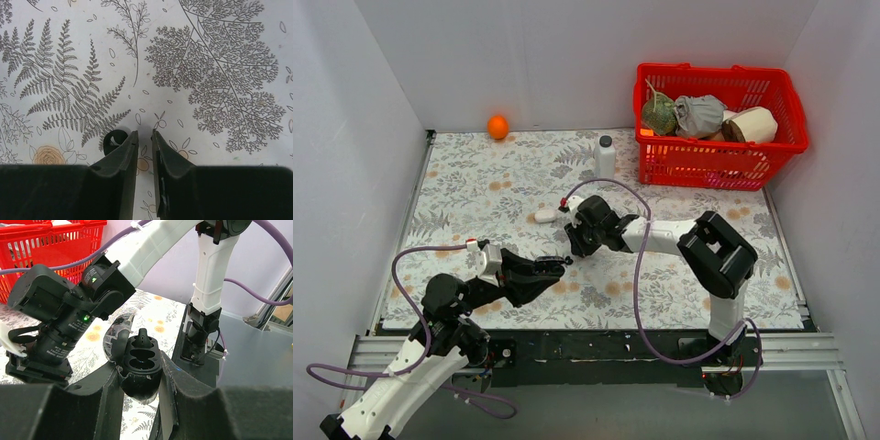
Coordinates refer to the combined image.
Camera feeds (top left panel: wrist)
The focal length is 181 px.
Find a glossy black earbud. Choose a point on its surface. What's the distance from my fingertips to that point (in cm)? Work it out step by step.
Where the fingertips would meet: pixel (144, 135), depth ≈ 14.9 cm
Glossy black earbud: pixel (114, 140), depth ≈ 15.8 cm
Ahead = object depth − fingertip depth = 15.8 − 14.9 = 0.9 cm
Right of the fingertips ≈ -2.6 cm
Down from the fingertips ≈ 0.5 cm
Distance = √(ahead² + right² + down²) = √(0.9² + (-2.6)² + 0.5²) = 2.8 cm
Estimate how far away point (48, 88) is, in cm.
17.1
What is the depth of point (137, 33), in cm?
14.4
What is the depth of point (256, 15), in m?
0.12
